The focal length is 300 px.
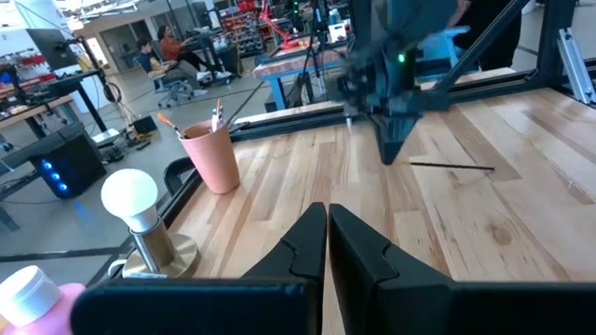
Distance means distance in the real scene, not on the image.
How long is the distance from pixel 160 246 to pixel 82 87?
13.335 feet

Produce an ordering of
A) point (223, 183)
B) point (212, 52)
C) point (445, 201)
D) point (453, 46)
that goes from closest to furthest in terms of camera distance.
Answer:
point (445, 201) → point (223, 183) → point (453, 46) → point (212, 52)

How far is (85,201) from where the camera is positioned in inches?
109.02

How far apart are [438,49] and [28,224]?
354.2cm

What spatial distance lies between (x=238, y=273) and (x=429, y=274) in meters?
0.355

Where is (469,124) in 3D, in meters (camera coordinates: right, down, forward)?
(0.324, -0.087, 0.570)

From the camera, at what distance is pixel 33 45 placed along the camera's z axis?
10.260 feet

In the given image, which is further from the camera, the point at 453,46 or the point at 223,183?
the point at 453,46

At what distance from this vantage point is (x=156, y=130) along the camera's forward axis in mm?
4163

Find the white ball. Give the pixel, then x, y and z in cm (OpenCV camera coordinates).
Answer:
[129, 194], at (-19.1, 2.8, 33.8)

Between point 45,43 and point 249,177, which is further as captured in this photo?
point 45,43

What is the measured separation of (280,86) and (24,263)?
7.172 ft

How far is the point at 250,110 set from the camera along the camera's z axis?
3.833 m

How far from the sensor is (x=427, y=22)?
0.917 ft

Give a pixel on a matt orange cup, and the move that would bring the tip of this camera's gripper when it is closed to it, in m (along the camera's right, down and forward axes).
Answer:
(213, 155), offset (-0.158, -0.043, 0.409)

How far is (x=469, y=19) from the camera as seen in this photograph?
5.355 ft

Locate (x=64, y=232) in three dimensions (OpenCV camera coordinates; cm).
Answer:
(-185.2, 49.2, 235.0)

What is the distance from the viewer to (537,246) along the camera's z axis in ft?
1.020

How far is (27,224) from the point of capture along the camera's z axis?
2618 millimetres
